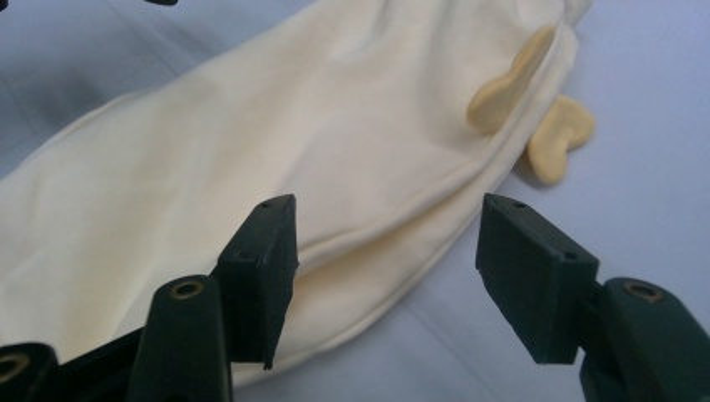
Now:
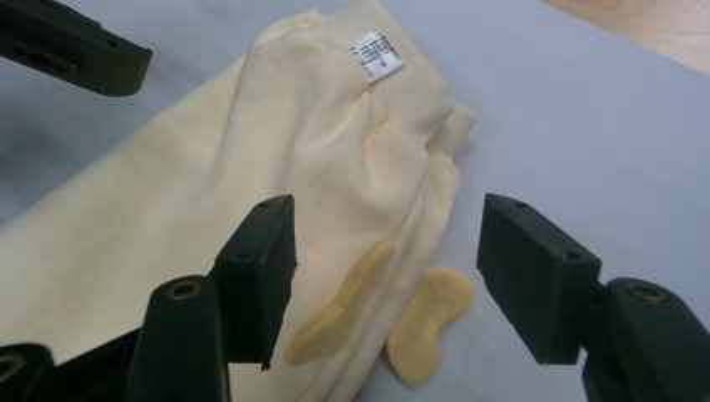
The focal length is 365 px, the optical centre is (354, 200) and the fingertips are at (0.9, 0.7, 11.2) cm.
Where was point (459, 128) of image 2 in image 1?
[579, 5]
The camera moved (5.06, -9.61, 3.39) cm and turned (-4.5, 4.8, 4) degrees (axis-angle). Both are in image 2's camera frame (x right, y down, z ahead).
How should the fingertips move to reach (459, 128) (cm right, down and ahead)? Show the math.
Match in image 1: (579, 5)
Lens distortion: small
Corrected for the turn = (579, 5) rotated by (4.5, -4.8, -4) degrees = (533, -38)
Parallax in y = -38 − 128 = -166 px
Pixels from centre = -38 − 200 = -238 px
Depth = (focal length × move down − pixels from centre × move ahead) / parallax = (365 × (-9.61) − (-238) × 3.39) / (-166) = (-3507.65 − (-806.82)) / (-166) = -2700.83 / (-166) = 16.3 cm
Right of the camera = (x − centre x) × depth / focal length = (459 − 354) × 16.3 / 365 = 4.7 cm
Down from the camera = (y − centre y) × depth / focal length = (128 − 200) × 16.3 / 365 = -3.2 cm
From the fingertips = (right, down, depth) − fingertips = (4.7, -3.2, 16.3) − (0.9, 0.7, 11.2) = (3.8, -3.9, 5.1) cm
Between the fingers? no
